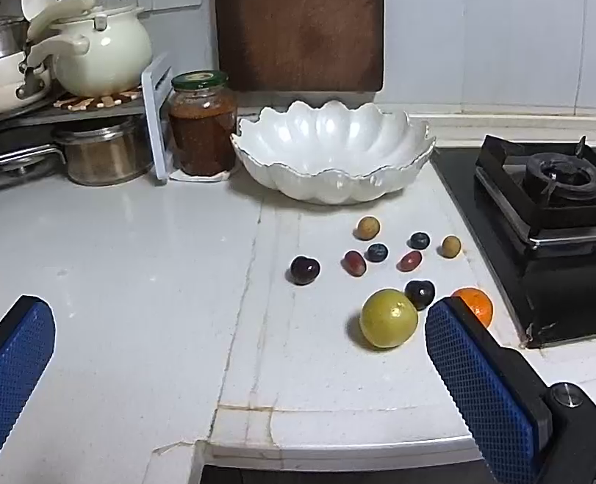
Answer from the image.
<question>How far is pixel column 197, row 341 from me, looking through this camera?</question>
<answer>0.386 m.</answer>
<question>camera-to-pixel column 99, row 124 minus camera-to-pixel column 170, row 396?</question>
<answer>0.254 m.</answer>
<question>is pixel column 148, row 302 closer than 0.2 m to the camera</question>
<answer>No.</answer>
